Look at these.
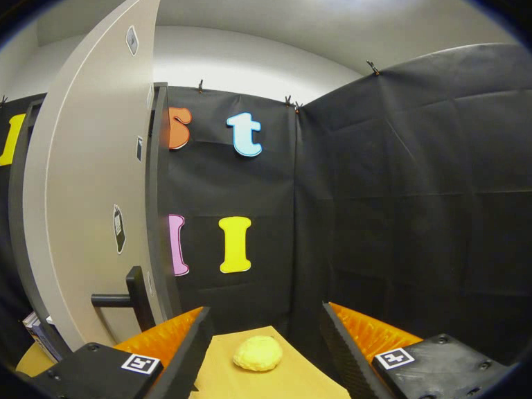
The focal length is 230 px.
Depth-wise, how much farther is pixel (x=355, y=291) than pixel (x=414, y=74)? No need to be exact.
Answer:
26 cm
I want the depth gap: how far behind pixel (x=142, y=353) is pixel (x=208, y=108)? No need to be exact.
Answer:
96 cm
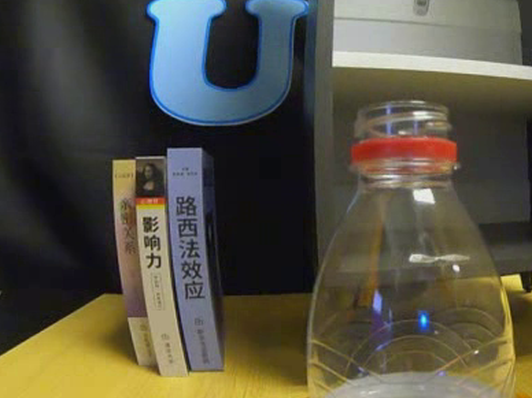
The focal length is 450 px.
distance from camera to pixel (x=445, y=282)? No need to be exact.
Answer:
9 cm
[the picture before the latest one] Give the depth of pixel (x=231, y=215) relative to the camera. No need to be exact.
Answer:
107 cm
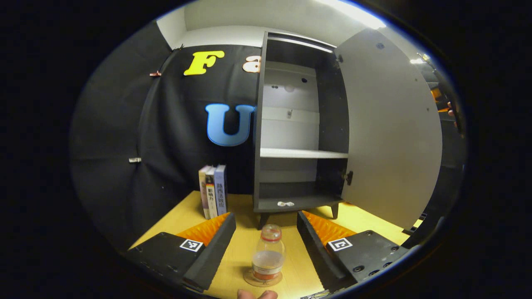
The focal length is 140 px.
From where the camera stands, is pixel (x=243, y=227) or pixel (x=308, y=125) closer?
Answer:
pixel (x=243, y=227)
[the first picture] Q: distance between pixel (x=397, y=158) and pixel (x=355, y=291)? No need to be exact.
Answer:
63 cm
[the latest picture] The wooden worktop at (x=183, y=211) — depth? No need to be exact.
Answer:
47 cm
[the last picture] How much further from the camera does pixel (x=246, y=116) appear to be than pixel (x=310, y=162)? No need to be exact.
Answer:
11 cm
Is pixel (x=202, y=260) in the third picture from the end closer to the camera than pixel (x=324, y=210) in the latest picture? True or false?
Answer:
false
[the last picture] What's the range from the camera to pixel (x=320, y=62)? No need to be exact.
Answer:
56 cm
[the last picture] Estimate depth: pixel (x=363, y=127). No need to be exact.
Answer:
35 cm
